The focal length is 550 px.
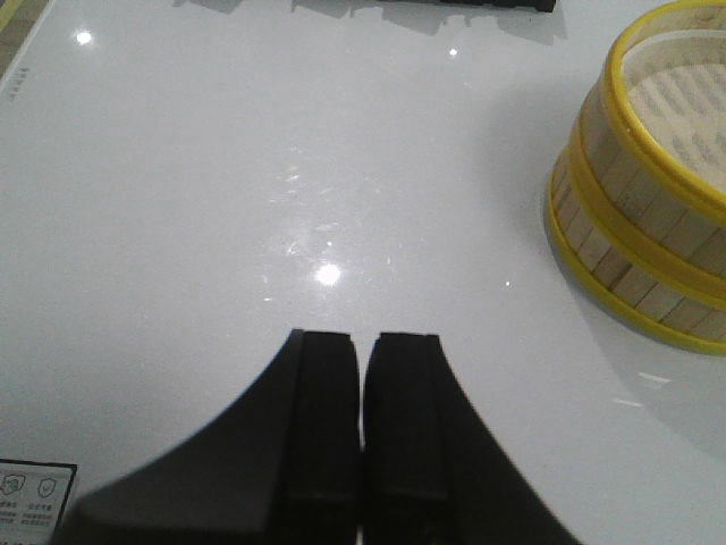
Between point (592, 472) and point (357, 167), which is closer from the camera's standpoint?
point (592, 472)

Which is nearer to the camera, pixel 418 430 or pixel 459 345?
pixel 418 430

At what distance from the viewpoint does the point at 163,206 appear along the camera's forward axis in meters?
0.433

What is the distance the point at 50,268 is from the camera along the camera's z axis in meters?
0.400

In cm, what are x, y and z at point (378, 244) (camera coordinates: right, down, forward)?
(1.1, -0.2, 42.4)

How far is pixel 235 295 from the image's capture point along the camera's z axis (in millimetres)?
394

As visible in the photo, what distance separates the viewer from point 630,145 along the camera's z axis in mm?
328

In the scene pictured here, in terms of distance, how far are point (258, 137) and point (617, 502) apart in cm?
37.3

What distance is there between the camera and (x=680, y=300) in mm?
356

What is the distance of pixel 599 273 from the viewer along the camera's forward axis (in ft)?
1.284

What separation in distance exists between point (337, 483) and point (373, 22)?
56.9 centimetres

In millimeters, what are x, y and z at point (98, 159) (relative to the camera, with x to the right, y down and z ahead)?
(-217, -71, 457)

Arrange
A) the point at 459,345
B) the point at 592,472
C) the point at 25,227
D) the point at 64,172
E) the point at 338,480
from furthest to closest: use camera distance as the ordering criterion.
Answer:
1. the point at 64,172
2. the point at 25,227
3. the point at 459,345
4. the point at 592,472
5. the point at 338,480

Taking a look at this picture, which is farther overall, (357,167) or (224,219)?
(357,167)

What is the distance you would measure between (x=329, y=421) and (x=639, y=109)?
1.246 ft

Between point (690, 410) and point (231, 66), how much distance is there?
1.529 feet

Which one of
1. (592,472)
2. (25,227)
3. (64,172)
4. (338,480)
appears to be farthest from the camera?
(64,172)

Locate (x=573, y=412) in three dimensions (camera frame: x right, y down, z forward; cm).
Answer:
(13.5, 10.6, 36.0)

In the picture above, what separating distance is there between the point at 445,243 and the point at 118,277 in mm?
240

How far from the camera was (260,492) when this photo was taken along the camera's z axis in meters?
0.067

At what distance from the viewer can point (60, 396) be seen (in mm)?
350

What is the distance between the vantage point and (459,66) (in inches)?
21.46

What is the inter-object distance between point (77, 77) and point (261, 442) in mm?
532
